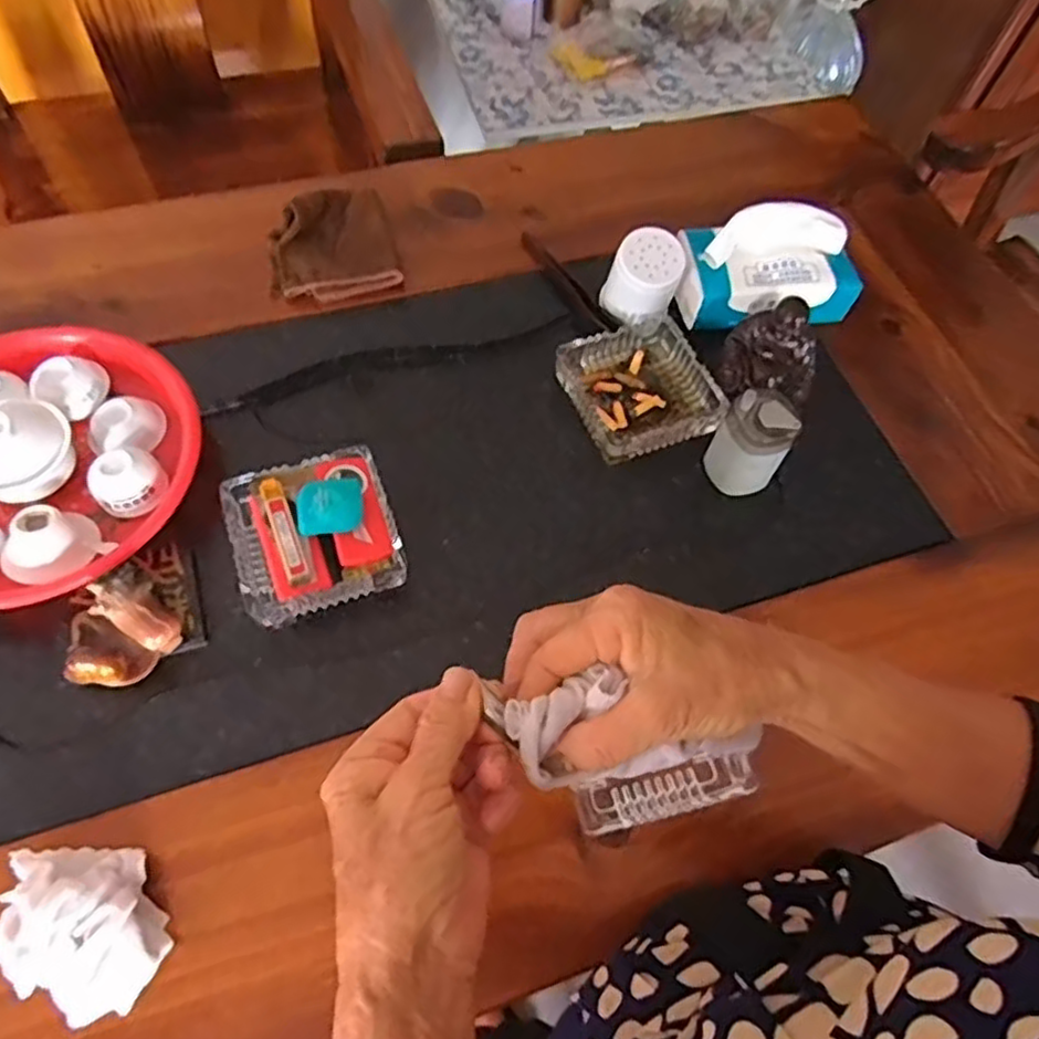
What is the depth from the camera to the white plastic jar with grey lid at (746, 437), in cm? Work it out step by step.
Opposite edges: (780, 394), (721, 493)
Real span parallel to the image plane ≈ 9.8 cm
Apparent span = √((780 − 721)² + (493 − 394)²) = 115 px
Focal length ≈ 730 px
Distance = focal length × real span ÷ apparent span = 730 × 9.8 ÷ 115 = 62.2 cm
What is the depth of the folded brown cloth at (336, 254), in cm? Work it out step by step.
Opposite edges: (269, 251), (398, 252)
Real span parallel to the image plane ≈ 12.8 cm
Apparent span = √((398 − 269)² + (252 − 251)²) = 129 px
Distance = focal length × real span ÷ apparent span = 730 × 12.8 ÷ 129 = 72.4 cm
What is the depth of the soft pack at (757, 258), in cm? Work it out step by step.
Opposite edges: (679, 285), (863, 283)
Real span parallel to the image plane ≈ 17.6 cm
Apparent span = √((863 − 679)² + (285 − 283)²) = 184 px
Distance = focal length × real span ÷ apparent span = 730 × 17.6 ÷ 184 = 69.8 cm
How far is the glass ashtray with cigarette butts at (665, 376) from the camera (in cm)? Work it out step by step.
Opposite edges: (574, 409), (705, 365)
Real span parallel to the image plane ≈ 12.6 cm
Apparent span = √((705 − 574)² + (409 − 365)²) = 138 px
Distance = focal length × real span ÷ apparent span = 730 × 12.6 ÷ 138 = 66.7 cm
